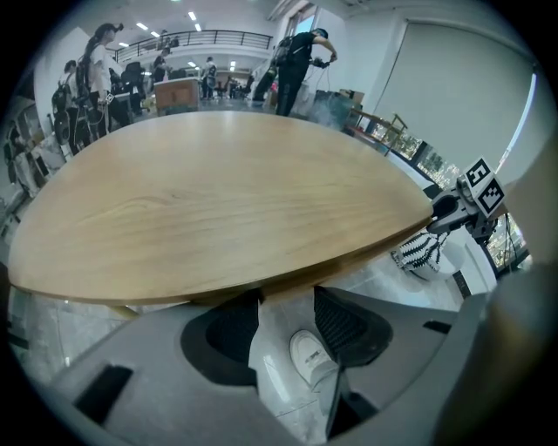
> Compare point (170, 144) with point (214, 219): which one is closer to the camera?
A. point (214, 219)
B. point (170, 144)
A.
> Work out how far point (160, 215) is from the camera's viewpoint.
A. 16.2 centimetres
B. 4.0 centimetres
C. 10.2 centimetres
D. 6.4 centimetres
D.
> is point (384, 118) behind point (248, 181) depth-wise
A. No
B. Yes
B.
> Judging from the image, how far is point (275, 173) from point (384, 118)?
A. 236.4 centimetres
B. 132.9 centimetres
A.
